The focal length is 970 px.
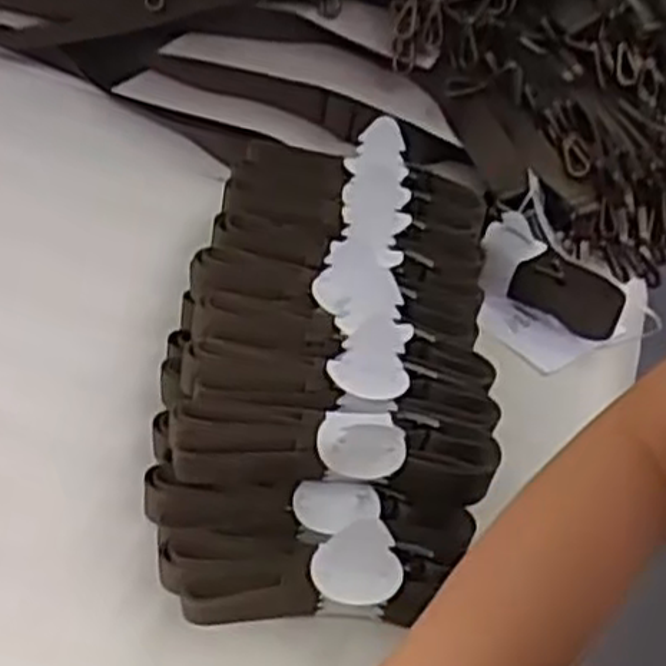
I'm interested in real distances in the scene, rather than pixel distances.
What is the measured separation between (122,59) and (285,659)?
0.639 meters

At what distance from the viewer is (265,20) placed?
924 millimetres

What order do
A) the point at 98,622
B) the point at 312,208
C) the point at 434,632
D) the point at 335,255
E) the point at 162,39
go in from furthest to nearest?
1. the point at 162,39
2. the point at 312,208
3. the point at 335,255
4. the point at 98,622
5. the point at 434,632

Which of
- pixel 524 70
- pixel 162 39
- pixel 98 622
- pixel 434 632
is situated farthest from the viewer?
pixel 162 39

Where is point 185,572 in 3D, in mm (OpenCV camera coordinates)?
(-81, 131, 526)

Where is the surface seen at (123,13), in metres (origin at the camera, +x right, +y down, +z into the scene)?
(-0.203, -0.310, 0.951)

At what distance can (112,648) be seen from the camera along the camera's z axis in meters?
0.535

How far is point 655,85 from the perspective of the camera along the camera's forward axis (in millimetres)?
904

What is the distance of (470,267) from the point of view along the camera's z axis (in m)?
0.714

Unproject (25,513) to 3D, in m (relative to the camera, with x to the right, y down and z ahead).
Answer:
(-0.193, 0.113, 0.598)

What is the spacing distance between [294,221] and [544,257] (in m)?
0.219

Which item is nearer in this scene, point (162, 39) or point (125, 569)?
point (125, 569)

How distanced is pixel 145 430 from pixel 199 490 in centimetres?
8.8

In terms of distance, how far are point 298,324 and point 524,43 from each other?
38.4 centimetres

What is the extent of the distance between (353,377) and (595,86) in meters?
0.435

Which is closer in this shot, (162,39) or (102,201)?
(102,201)

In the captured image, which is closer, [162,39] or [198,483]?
[198,483]

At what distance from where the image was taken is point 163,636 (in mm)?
548

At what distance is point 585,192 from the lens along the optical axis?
82.8 centimetres

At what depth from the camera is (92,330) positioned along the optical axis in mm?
731

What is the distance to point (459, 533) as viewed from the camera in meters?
0.578

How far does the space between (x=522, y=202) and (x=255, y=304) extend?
0.935 ft

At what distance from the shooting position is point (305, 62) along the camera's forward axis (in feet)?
2.928
